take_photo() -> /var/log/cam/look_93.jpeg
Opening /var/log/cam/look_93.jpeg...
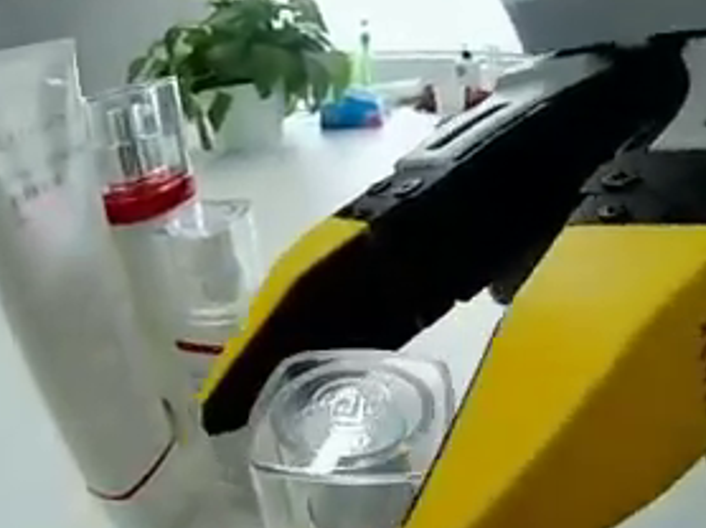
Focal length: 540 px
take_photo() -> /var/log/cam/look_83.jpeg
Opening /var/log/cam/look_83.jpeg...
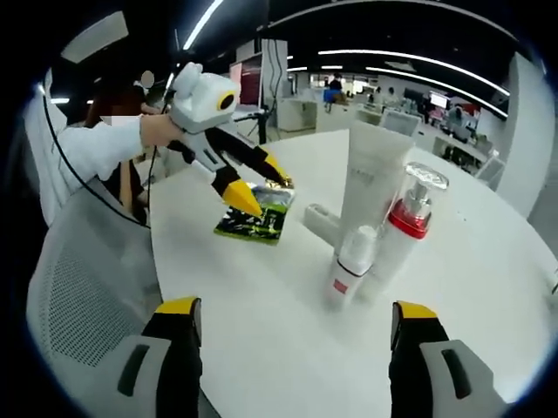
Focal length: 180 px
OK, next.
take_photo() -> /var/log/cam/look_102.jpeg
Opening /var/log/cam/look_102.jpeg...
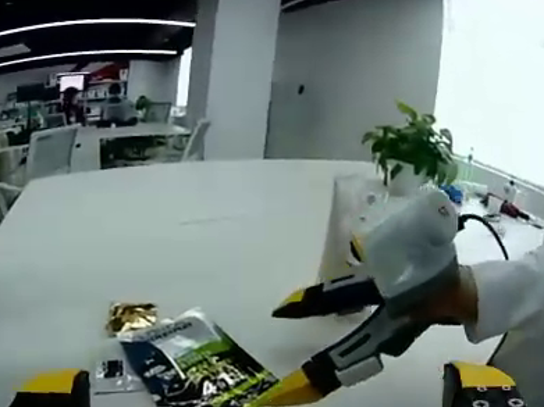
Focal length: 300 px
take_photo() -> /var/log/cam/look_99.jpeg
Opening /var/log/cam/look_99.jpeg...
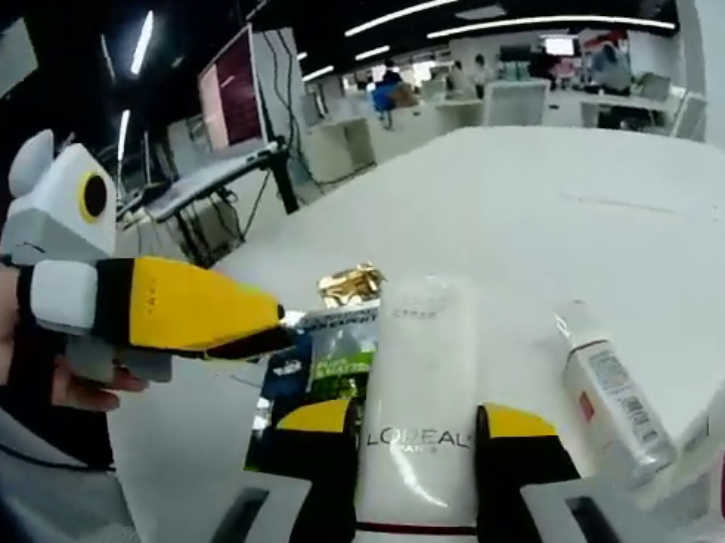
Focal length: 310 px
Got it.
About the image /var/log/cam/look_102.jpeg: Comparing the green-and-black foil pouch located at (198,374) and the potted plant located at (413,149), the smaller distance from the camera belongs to the green-and-black foil pouch.
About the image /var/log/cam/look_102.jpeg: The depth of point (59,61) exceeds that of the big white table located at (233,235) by 3312 millimetres.
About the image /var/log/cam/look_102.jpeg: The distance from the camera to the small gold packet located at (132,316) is 326 millimetres.
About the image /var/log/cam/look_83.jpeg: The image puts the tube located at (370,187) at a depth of 153 millimetres.
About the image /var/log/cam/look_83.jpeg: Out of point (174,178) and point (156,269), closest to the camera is point (156,269).
